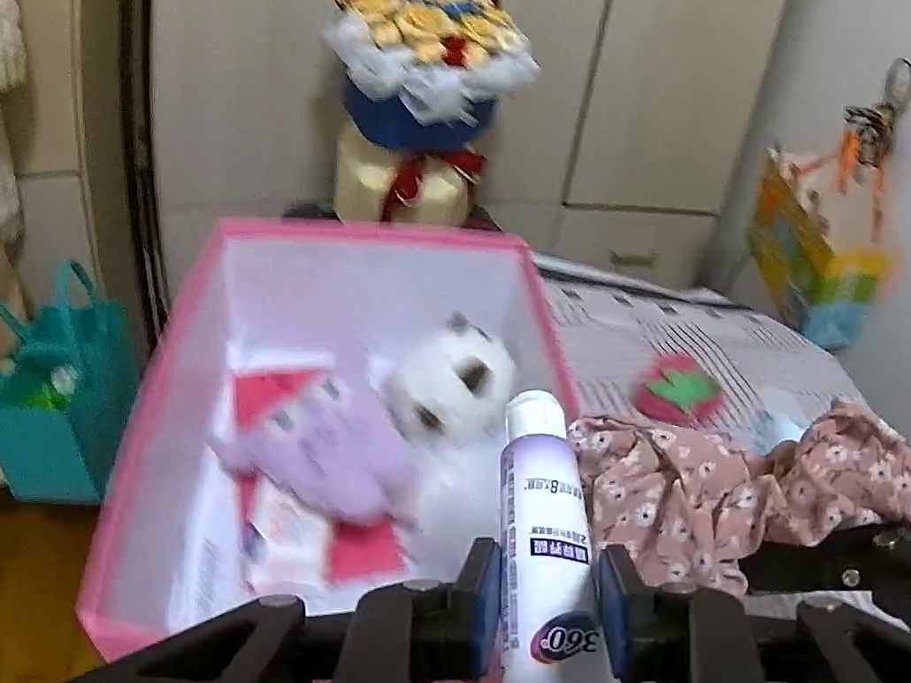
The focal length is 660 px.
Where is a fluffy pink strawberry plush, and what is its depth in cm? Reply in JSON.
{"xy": [677, 390], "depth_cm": 48.4}
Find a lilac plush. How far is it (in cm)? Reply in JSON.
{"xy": [333, 446], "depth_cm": 32.3}
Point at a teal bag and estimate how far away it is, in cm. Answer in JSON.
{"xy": [53, 438], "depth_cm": 75.4}
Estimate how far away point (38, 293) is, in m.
1.023
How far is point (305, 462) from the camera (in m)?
0.320
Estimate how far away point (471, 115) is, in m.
0.774
